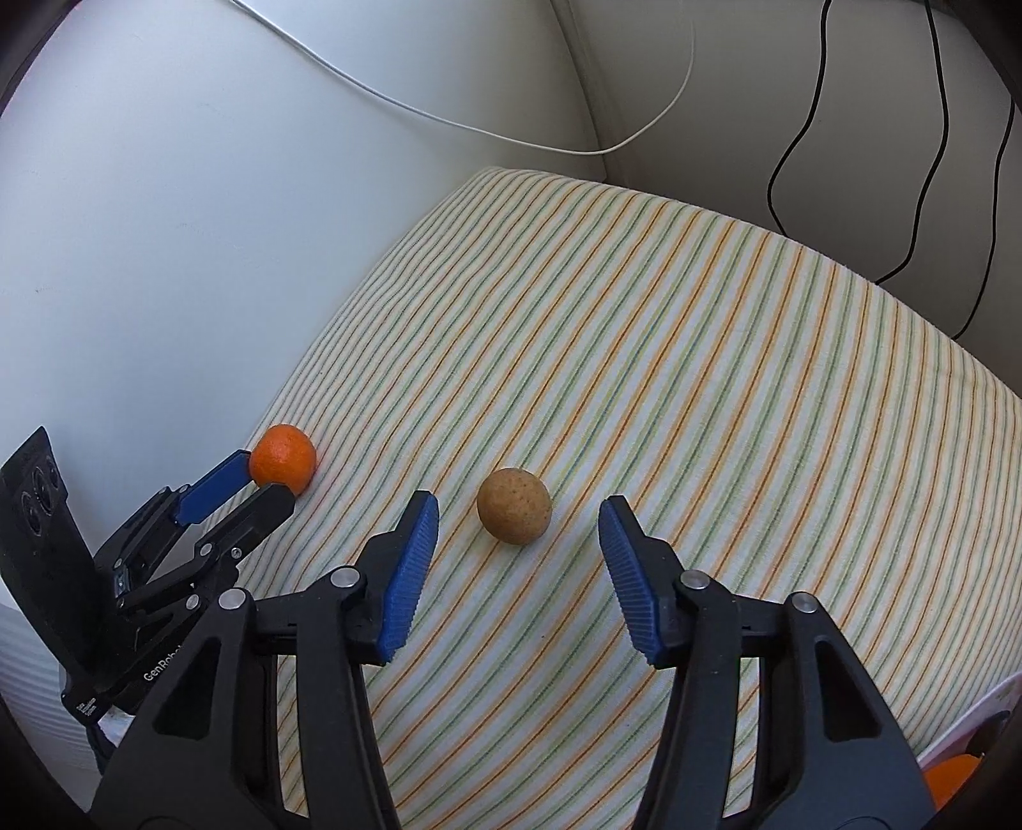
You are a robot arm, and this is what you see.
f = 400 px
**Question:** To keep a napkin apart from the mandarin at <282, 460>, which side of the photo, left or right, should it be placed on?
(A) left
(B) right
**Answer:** B

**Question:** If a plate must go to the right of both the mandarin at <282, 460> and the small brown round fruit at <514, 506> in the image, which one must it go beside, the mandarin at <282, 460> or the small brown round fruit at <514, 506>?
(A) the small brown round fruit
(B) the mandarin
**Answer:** A

